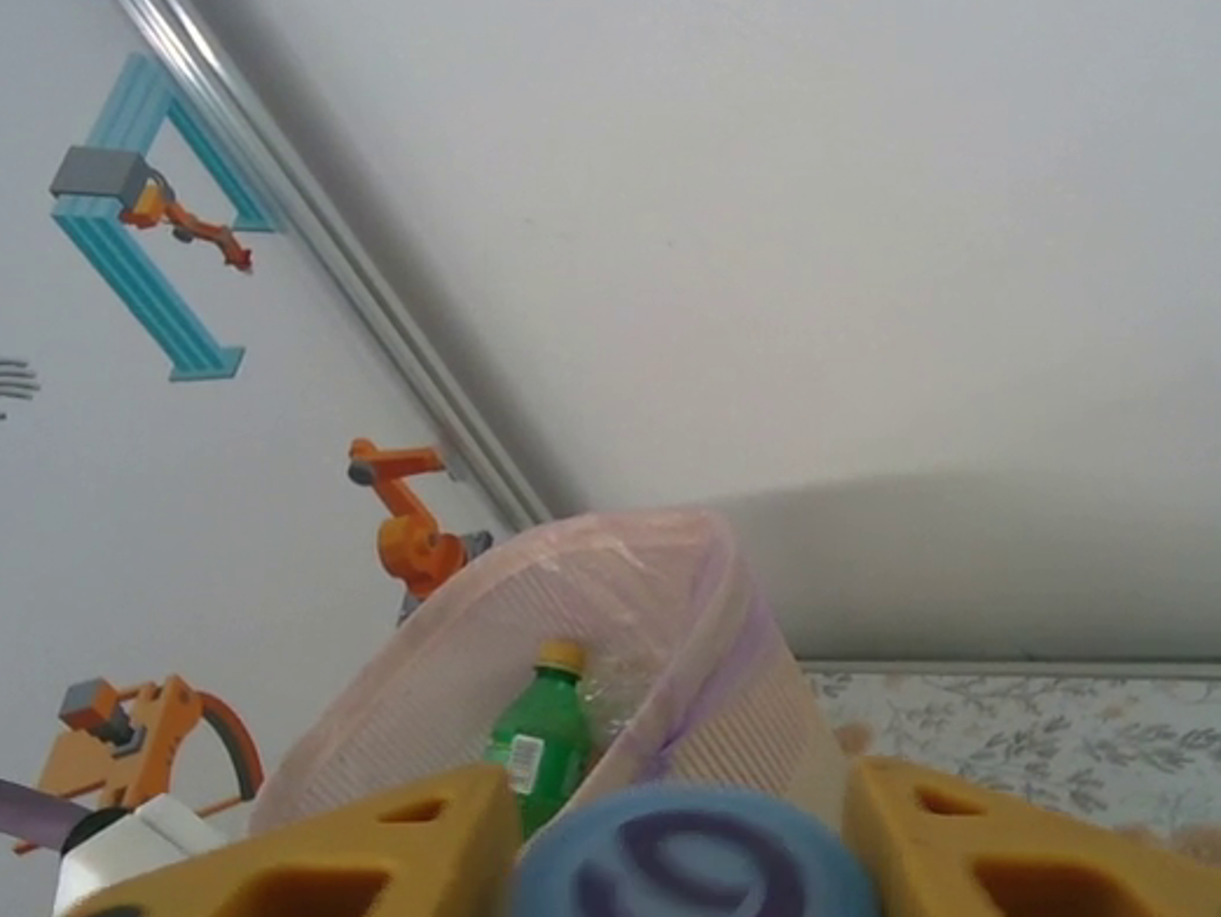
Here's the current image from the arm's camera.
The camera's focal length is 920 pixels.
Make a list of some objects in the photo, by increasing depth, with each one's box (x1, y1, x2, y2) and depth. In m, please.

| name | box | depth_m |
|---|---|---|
| pink trash bin | [250, 510, 847, 833] | 0.537 |
| green plastic bottle | [487, 641, 592, 837] | 0.543 |

